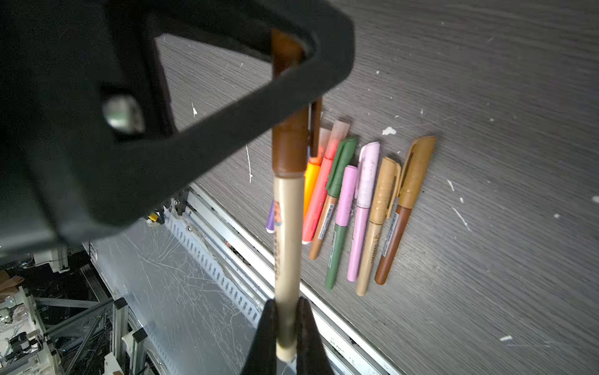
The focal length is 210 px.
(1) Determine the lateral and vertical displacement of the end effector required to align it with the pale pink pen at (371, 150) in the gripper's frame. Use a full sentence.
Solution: The in-plane displacement from the gripper axis to the pale pink pen at (371, 150) amounts to 7.2 centimetres to the right and 3.2 centimetres up.
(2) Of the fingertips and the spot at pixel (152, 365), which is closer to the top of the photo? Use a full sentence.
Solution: The fingertips are nearer the top of the photo than the spot at pixel (152, 365).
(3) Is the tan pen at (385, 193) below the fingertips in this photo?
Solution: No.
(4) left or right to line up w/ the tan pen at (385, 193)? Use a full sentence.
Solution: From the hand's current position, the tan pen at (385, 193) is to the right.
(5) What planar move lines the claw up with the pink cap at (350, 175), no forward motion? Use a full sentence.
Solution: In the wrist camera view, aligning the jaws with the pink cap at (350, 175) takes a move of 5.5 centimetres to the right and 1.0 centimetres up.
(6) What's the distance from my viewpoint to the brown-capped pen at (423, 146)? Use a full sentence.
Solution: From the viewpoint of this photo, the brown-capped pen at (423, 146) is 16.8 centimetres away.
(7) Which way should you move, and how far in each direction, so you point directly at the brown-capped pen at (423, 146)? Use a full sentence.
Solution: The lateral and vertical move bringing the gripper in line with the brown-capped pen at (423, 146) is 10.5 centimetres to the right and 4.1 centimetres up.
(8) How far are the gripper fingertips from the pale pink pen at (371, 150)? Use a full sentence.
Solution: The distance from the fingertips to the pale pink pen at (371, 150) is 14.6 centimetres.
